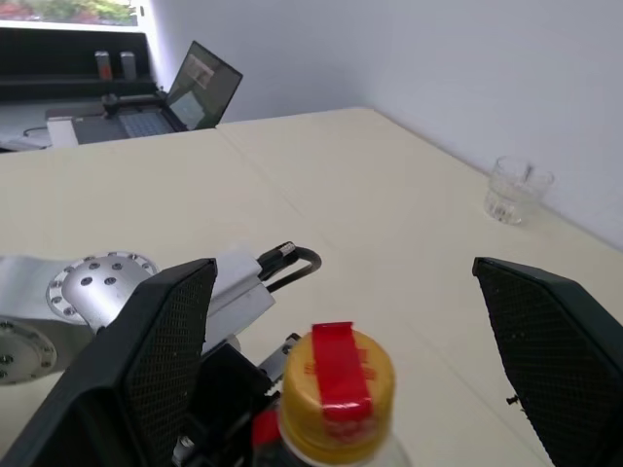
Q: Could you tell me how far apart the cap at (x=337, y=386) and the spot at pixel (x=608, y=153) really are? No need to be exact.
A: 25 in
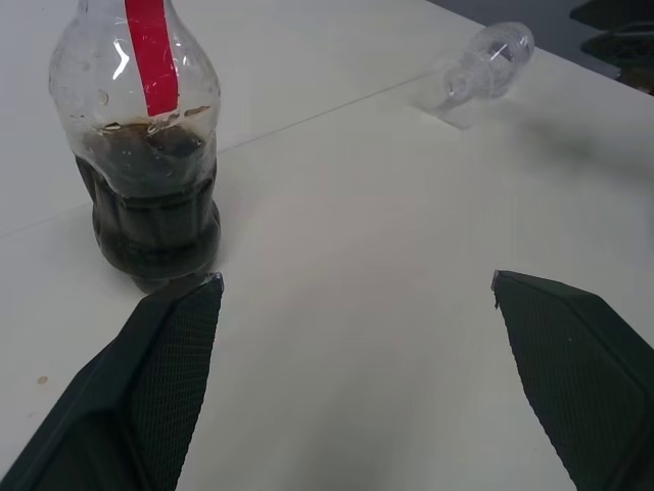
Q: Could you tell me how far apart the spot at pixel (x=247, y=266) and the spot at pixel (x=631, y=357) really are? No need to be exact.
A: 7 in
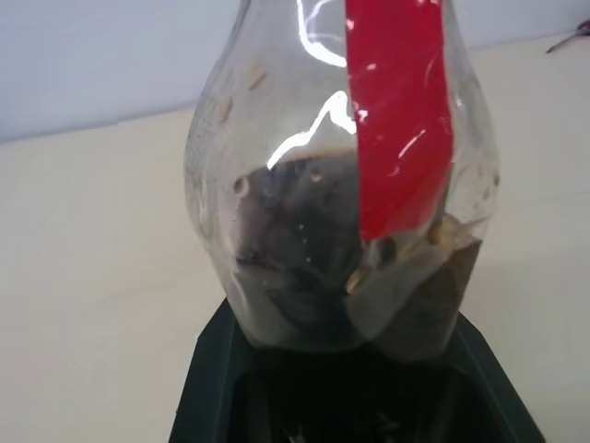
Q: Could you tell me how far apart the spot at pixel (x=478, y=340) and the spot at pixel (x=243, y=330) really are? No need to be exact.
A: 2 in
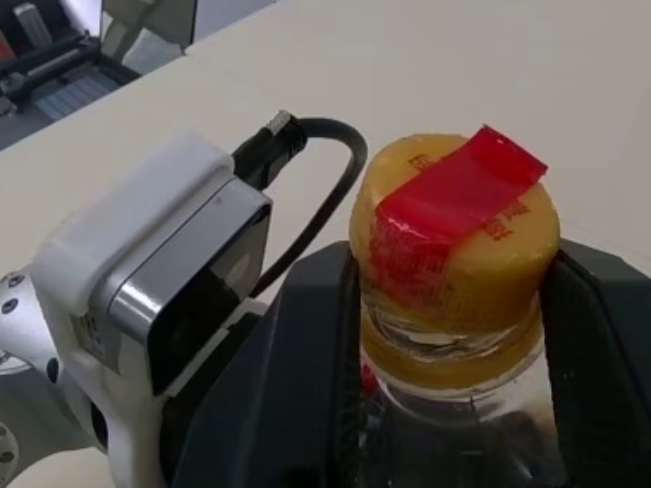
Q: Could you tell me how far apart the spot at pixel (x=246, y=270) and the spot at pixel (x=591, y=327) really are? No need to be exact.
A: 4 in
